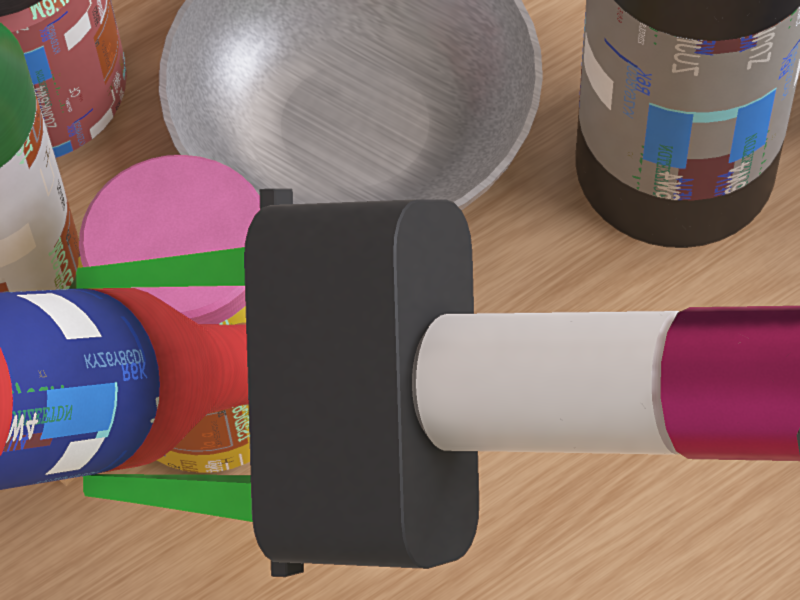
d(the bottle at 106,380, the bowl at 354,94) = 35.3 centimeters
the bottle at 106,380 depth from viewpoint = 72.0 centimeters
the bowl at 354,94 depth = 104.6 centimeters
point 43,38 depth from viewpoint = 95.8 centimeters
